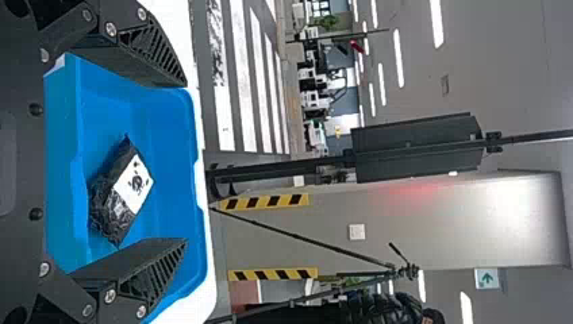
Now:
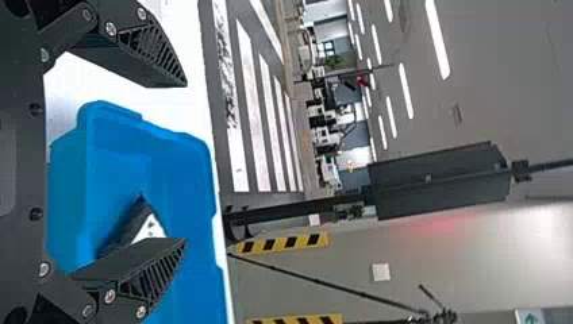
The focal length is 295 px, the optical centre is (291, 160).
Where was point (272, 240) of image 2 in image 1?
[255, 198]
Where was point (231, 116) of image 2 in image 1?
[219, 74]
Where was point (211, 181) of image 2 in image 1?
[195, 133]
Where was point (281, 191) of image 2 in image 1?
[267, 152]
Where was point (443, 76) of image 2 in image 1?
[437, 44]
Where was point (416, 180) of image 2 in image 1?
[397, 146]
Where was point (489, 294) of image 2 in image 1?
[453, 255]
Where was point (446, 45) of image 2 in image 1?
[443, 12]
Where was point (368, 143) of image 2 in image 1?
[357, 110]
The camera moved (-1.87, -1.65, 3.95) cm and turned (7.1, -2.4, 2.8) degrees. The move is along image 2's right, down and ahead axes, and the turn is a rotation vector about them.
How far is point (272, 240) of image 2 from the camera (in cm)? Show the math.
Match in image 1: (255, 198)
Lens distortion: small
Corrected for the turn = (255, 198) rotated by (-7.1, 2.4, -2.8) degrees = (270, 237)
Shift in y = 237 - 240 = -3 px, too small to triangulate
Depth by eye ≈ 248.4 cm
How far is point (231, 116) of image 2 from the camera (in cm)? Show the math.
Match in image 1: (219, 74)
Lens distortion: small
Corrected for the turn = (219, 74) rotated by (-7.1, 2.4, -2.8) degrees = (231, 116)
Shift in x = 231 - 231 = 0 px, too small to triangulate
Depth by eye ≈ 295.9 cm
